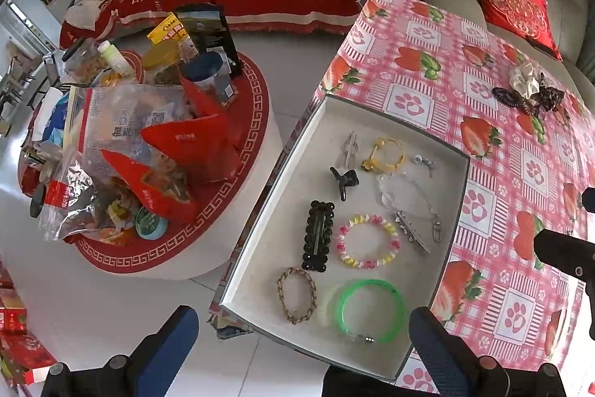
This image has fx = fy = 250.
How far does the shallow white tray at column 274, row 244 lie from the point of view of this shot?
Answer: 29.0 centimetres
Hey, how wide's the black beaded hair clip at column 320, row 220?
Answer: 2.7 centimetres
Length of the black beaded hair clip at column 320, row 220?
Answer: 7.8 centimetres
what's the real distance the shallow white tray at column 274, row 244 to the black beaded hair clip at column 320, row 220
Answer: 5.9 centimetres
